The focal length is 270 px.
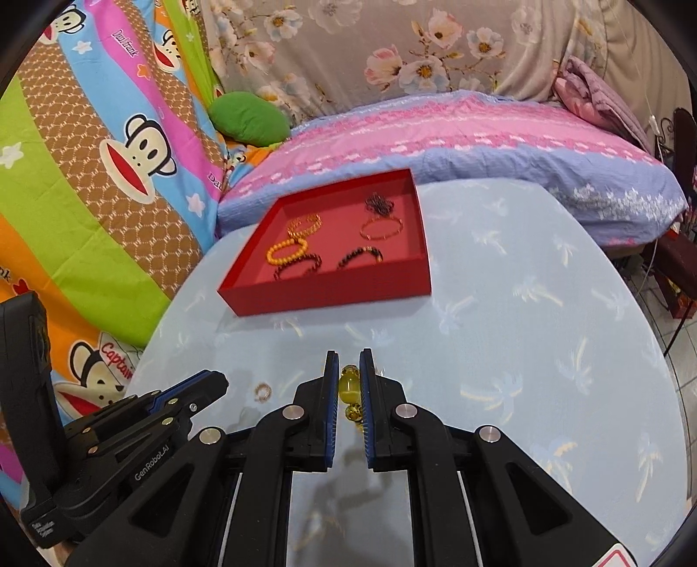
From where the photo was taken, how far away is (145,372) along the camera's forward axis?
30.5 centimetres

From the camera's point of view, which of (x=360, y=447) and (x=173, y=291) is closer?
(x=360, y=447)

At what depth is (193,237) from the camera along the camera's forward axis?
48.9cm

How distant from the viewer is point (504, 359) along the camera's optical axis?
19.1 centimetres

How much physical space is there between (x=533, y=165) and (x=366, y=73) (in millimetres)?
905

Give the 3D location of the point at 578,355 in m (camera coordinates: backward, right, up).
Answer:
(-0.164, 0.195, -0.053)

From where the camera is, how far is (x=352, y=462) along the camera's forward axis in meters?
0.174

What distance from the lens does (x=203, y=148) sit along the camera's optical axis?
589 mm

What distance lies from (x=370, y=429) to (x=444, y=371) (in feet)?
0.495

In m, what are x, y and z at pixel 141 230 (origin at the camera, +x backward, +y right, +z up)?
(-0.382, -0.387, 0.116)

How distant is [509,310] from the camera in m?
0.220

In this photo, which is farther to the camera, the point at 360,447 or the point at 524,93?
the point at 524,93

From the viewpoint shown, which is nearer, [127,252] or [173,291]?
[127,252]

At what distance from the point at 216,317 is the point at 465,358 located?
0.314m

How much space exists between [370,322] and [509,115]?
34.45 inches

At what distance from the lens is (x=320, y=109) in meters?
1.044

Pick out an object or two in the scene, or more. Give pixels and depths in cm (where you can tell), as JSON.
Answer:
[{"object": "silver ring", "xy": [262, 391]}, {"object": "yellow bead bracelet", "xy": [349, 386]}, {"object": "red tray", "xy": [327, 292], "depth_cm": 27.4}, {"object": "cartoon monkey blanket", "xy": [109, 153]}]

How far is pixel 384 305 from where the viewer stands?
0.272 meters
